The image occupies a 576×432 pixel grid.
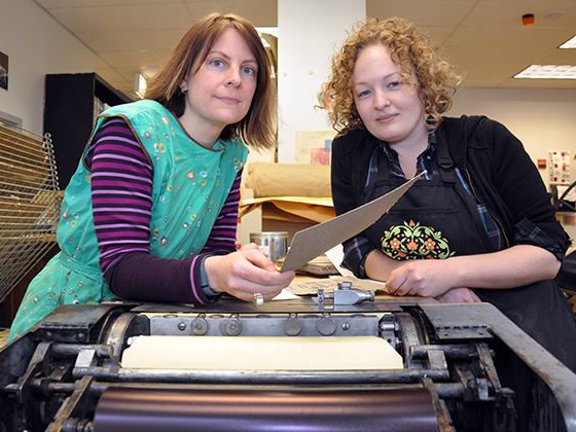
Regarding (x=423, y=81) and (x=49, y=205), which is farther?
(x=49, y=205)

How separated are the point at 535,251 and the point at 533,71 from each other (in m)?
5.98

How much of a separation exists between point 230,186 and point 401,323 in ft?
2.05

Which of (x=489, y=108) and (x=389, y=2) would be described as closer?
(x=389, y=2)

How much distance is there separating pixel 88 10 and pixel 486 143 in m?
4.11

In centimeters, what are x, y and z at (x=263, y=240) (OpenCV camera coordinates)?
(-9, 9, 156)

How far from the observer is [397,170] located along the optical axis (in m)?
1.14

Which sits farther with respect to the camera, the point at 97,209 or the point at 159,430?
the point at 97,209

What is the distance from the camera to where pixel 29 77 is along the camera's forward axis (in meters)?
3.95

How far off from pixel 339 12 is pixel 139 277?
3036mm

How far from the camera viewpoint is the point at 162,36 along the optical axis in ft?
15.0

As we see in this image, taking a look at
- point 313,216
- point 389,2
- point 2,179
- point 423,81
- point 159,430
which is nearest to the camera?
point 159,430

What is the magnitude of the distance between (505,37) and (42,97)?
4.71 metres

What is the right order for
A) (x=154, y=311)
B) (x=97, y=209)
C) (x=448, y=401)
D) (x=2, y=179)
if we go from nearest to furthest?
(x=448, y=401), (x=154, y=311), (x=97, y=209), (x=2, y=179)

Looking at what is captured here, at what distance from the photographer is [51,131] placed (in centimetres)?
413

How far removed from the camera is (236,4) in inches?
155

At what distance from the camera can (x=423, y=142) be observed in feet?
3.79

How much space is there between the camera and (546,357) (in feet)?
1.59

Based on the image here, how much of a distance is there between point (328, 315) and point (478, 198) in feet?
1.97

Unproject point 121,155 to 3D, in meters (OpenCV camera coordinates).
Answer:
(-0.31, -0.11, 0.83)

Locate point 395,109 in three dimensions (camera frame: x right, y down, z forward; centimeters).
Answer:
(26, -26, 108)

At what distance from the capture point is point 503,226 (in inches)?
41.1

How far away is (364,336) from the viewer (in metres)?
0.61
